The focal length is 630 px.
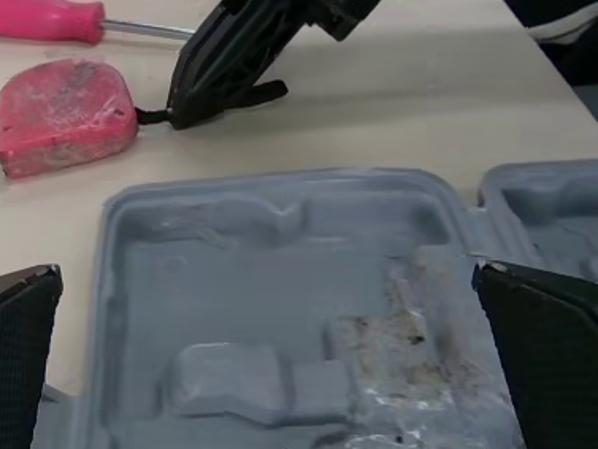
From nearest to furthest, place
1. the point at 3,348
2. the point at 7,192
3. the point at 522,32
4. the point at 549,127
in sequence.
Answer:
1. the point at 3,348
2. the point at 7,192
3. the point at 549,127
4. the point at 522,32

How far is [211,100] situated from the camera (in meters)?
0.264

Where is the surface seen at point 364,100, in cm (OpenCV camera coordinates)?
(2.8, -5.6, 28.9)

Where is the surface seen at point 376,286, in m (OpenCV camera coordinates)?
(0.024, 0.020, 0.203)

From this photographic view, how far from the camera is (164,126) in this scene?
0.899 feet

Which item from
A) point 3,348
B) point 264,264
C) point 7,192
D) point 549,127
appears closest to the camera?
point 3,348

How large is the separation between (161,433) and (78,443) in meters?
0.022

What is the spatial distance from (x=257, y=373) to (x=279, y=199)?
2.65 inches

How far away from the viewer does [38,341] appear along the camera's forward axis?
8.7cm

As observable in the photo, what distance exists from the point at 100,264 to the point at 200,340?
1.53 inches

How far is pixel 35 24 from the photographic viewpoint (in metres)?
0.317

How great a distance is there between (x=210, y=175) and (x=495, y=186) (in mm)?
108

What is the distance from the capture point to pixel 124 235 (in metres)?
0.205

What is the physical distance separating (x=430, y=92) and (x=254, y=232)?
0.127m

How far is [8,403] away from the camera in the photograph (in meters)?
0.074

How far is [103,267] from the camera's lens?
0.189 meters

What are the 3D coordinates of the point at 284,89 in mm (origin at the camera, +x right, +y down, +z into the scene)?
(-8, -62, 291)

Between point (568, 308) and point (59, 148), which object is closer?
point (568, 308)

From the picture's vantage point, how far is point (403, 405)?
6.87 inches

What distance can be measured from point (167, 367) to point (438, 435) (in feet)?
0.252

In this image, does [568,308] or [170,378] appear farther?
[170,378]

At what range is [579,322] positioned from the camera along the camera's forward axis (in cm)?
7.9

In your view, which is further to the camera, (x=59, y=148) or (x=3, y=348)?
(x=59, y=148)
